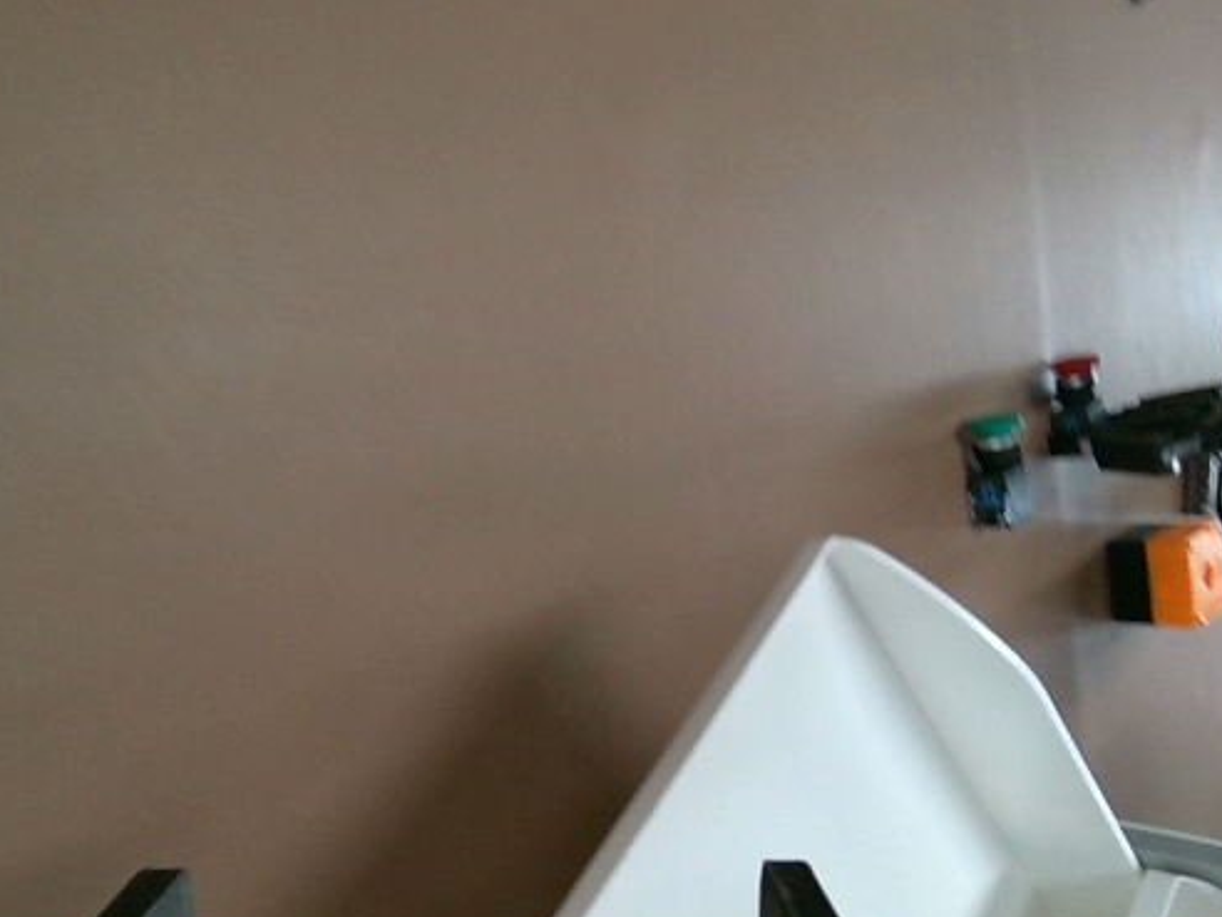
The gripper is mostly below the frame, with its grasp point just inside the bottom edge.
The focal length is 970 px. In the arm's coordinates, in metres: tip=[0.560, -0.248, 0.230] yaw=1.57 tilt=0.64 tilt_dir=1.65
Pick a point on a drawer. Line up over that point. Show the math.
Drawer: at (907, 771)
Going straight down, the gripper lands at: (132, 676)
Offset right in the picture: about 0.260 m
Offset up in the picture: about -0.051 m
Picture right, in the arm's axes = (cos(yaw), sin(yaw)) = (cos(1.57), sin(1.57)) = (0.001, 1.000)
Picture up, in the arm's axes = (-sin(yaw), cos(yaw)) = (-1.000, 0.001)
Move = offset right * picture right + offset up * picture up = 0.260 * (0.001, 1.000) + (-0.051) * (-1.000, 0.001) = (0.051, 0.260) m
Target = tip + move = (0.560, -0.248) + (0.051, 0.260) = (0.611, 0.012) m
Length of the move = sqrt(0.051^2 + 0.260^2) = 0.265 m
Lined up to begin with (within 0.02 m)? 0.265 >= 0.02, so no
